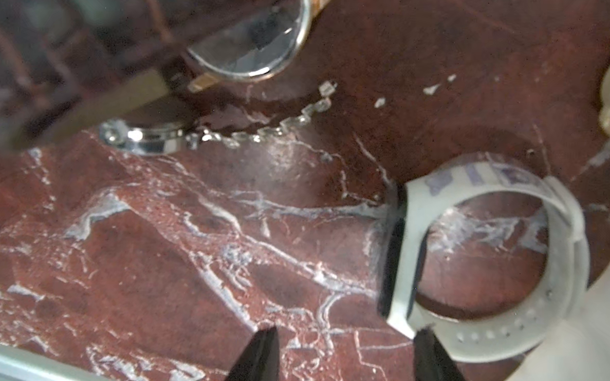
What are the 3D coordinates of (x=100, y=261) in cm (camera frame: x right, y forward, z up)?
(-7.9, 14.9, -2.5)

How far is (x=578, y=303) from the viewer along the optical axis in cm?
11.0

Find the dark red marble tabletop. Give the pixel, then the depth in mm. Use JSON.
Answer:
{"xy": [177, 252], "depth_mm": 141}

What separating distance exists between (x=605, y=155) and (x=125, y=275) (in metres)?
0.175

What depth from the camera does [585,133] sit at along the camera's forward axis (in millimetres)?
94

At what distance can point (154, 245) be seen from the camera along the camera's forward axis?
0.462 feet

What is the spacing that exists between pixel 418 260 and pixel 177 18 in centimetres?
8.5

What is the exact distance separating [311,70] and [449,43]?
0.131 ft

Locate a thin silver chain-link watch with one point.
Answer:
(155, 137)

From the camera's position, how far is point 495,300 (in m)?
0.127

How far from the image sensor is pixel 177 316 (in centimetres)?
15.6

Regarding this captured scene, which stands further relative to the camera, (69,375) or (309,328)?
(69,375)

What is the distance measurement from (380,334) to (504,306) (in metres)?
0.048

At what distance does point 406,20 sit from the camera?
89 mm

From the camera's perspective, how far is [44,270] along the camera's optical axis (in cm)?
15.7

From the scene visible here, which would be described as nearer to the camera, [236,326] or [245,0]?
[245,0]

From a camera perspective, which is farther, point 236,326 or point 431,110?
point 236,326

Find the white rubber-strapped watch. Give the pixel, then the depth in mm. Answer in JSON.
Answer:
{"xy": [486, 258], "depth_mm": 119}

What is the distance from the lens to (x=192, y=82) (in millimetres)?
108

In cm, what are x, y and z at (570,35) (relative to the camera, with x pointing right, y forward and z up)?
(7.2, 8.3, 3.9)
